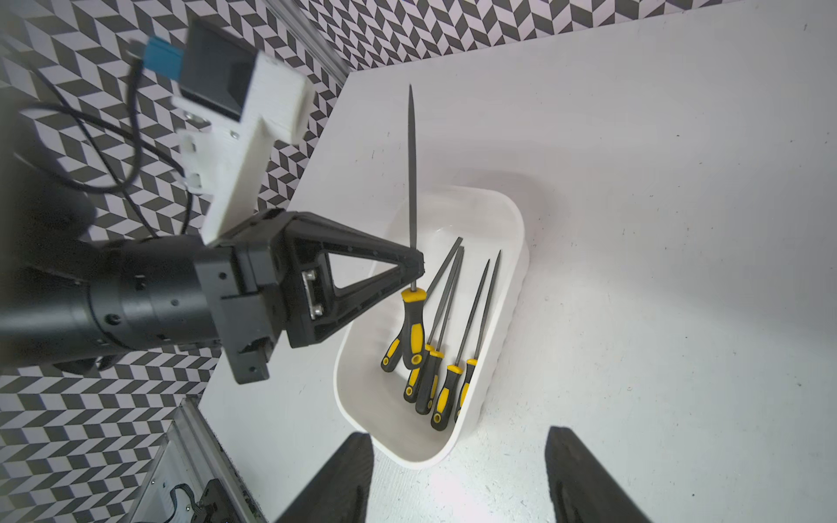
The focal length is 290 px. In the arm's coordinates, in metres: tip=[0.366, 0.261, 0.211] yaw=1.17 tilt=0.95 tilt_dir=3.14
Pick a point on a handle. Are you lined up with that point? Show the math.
Handle: at (440, 418)
Where the gripper would land if it went straight down: (545, 414)
Offset right in the image ≈ -0.099 m
Offset up in the image ≈ -0.006 m
Image right, in the arm's axes = (cos(yaw), sin(yaw)) = (cos(1.17), sin(1.17)) = (0.390, 0.921)
Image up, in the arm's axes = (-sin(yaw), cos(yaw)) = (-0.921, 0.390)
Move = offset right × image right + offset up × image up = -0.099 × (0.390, 0.921) + (-0.006) × (-0.921, 0.390) = (-0.033, -0.094) m
Goal = tip + move = (0.366, 0.261) + (-0.033, -0.094) = (0.333, 0.167) m
Distance to move = √((-0.033)² + (-0.094)²) = 0.100 m
Lined up (within 0.02 m)? 0.100 ≥ 0.02, so no
